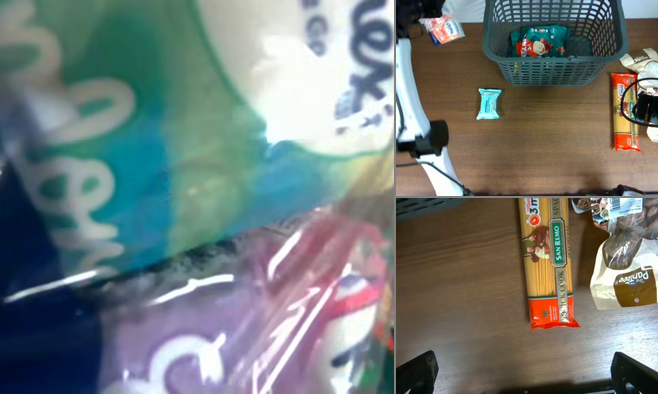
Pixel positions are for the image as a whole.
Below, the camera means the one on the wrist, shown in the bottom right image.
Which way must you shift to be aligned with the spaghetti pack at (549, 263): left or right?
right
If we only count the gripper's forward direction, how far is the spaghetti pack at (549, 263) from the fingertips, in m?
approximately 0.23m
